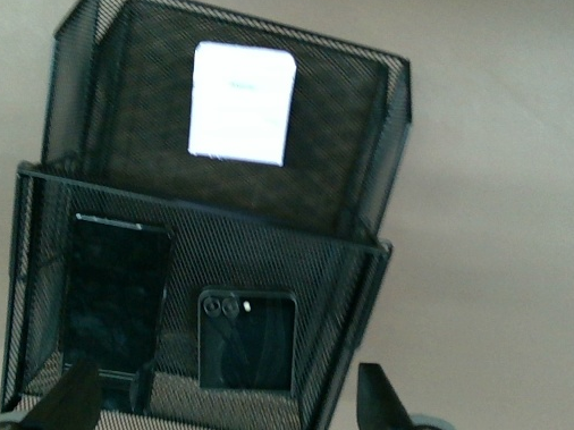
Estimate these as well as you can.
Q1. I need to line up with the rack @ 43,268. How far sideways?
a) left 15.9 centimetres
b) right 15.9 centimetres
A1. a

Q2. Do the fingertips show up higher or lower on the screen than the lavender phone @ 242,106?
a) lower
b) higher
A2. a

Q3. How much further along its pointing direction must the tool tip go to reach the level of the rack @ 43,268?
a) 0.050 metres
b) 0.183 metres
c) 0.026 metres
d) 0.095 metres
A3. b

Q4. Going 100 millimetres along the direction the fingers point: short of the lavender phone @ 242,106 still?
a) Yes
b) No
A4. a

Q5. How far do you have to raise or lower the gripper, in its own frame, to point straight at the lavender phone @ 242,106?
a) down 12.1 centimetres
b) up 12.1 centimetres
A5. b

